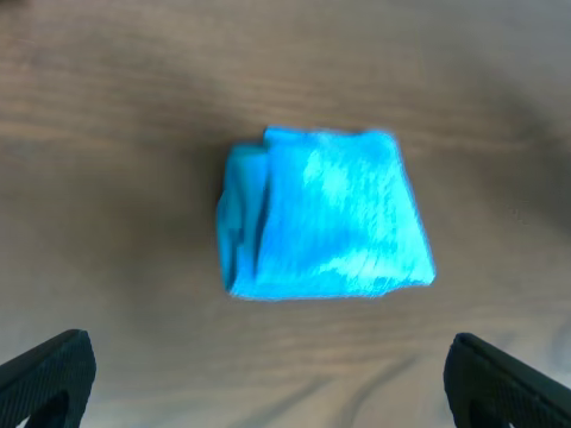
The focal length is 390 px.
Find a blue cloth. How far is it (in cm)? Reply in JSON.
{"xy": [322, 239], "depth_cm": 27.1}
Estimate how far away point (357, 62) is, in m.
0.39
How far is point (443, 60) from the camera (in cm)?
43.8
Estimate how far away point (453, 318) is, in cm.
33.1
